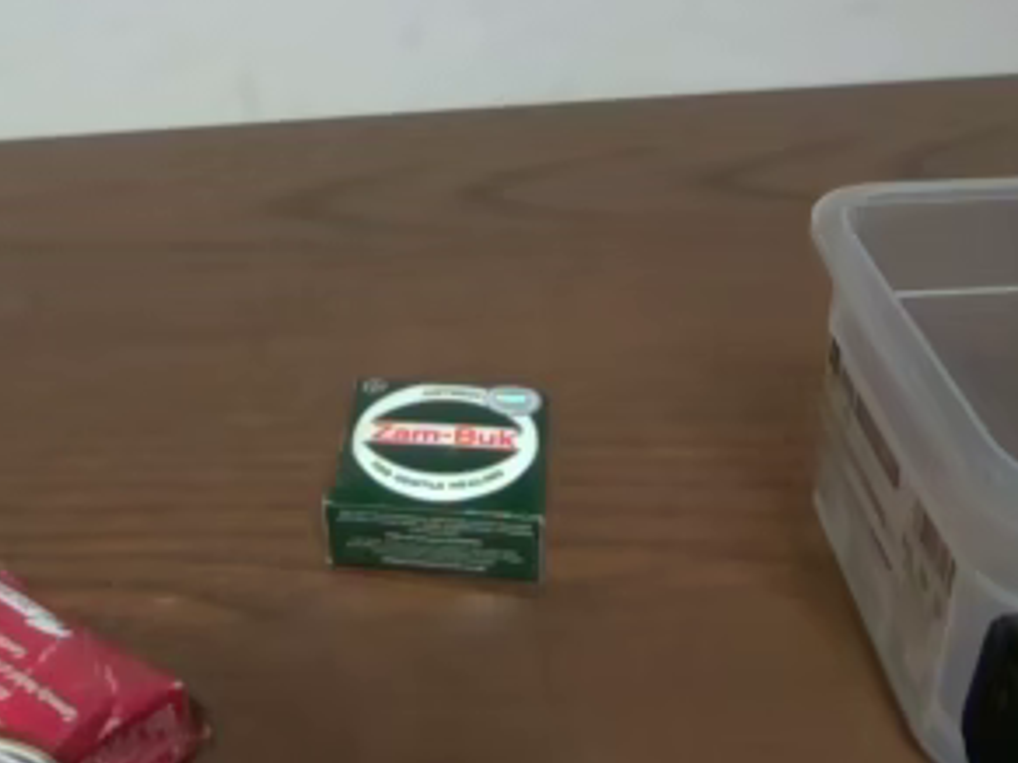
how wide would u say the small green Zam-Buk box is
In millimetres, please. No need to be exact. Digits only. Answer: 59
how far away is the red ActiFast packet at x=47, y=726 from the small green Zam-Buk box at x=435, y=505
In millimetres, please. No need to be exact. Digits only. Answer: 118
From where this photo was taken, how far away is the small green Zam-Buk box? In millimetres, please. No need to be exact. Digits only. Answer: 320
